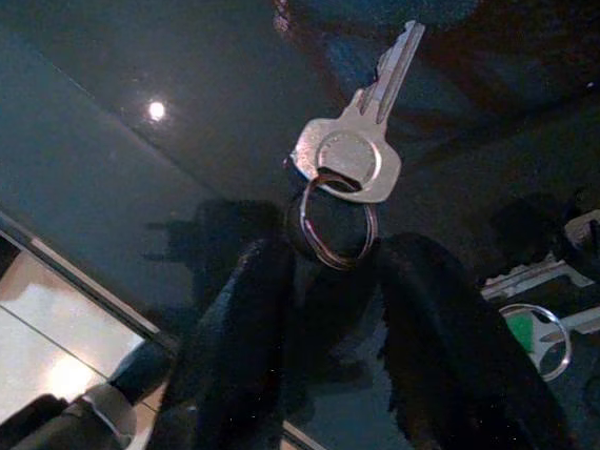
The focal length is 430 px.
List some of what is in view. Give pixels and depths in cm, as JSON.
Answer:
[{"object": "silver key", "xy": [353, 143], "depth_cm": 11.0}]

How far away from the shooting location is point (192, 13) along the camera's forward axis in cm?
11.5

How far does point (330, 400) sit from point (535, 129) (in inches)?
3.75

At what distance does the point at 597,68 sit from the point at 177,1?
12.5 cm

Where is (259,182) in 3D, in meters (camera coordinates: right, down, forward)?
(-0.011, -0.011, 0.113)

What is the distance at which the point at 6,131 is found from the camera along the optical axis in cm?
10.7

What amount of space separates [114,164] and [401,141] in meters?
0.076

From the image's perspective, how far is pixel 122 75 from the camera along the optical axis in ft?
0.359

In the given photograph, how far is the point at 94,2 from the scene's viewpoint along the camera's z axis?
0.360ft

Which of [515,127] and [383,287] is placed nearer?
[383,287]

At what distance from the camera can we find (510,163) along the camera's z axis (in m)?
0.120

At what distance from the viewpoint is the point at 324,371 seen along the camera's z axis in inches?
4.40

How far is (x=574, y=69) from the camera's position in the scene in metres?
0.126

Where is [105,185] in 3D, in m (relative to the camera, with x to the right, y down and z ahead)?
(-0.050, -0.010, 0.109)

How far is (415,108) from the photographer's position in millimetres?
118

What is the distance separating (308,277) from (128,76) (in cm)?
7.0

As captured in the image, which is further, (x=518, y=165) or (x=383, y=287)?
(x=518, y=165)
